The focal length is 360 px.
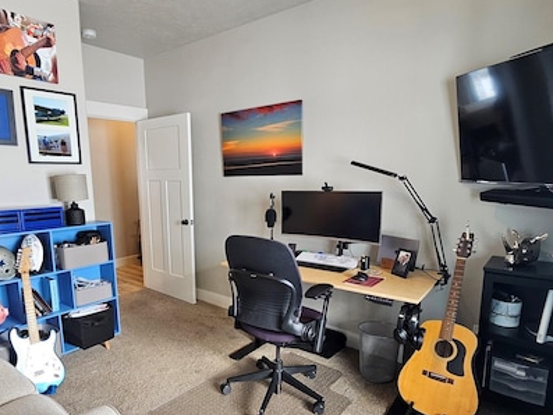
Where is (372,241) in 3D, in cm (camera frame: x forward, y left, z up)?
(249, -64, -25)

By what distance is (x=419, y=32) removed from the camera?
2516 millimetres

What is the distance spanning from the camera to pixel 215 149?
3603mm

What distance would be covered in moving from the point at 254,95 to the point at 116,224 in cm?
309

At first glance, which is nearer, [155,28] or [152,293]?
[155,28]

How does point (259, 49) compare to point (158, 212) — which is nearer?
point (259, 49)

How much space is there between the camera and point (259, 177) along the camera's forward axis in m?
3.31

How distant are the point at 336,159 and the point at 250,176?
2.83 feet

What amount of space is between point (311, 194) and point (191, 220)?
139cm

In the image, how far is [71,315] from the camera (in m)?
2.58

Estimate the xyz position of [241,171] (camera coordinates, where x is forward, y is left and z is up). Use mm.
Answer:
(3416, 348, 316)

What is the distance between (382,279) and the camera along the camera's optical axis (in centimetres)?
229

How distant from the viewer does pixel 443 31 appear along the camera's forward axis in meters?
2.44

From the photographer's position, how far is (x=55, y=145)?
267 cm

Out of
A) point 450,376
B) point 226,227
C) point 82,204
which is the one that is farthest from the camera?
point 226,227

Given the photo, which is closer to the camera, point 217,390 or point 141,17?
point 217,390

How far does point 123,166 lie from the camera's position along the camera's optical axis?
520cm

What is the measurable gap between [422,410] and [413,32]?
230 centimetres

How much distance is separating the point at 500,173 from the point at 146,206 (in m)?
3.31

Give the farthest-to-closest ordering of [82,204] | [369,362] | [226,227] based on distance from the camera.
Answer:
1. [226,227]
2. [82,204]
3. [369,362]

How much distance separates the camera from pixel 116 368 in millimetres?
2389

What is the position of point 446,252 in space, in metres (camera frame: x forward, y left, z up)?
(2.45, -1.10, -0.31)

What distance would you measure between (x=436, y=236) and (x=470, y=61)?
42.2 inches
